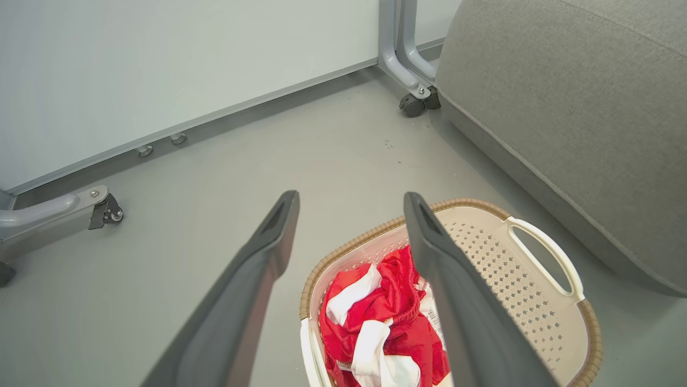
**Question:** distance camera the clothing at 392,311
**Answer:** 336 mm.

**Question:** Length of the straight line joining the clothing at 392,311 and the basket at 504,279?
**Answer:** 197 mm.

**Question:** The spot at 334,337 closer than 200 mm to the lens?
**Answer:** Nope.

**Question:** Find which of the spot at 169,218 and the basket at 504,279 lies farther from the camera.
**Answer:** The spot at 169,218.

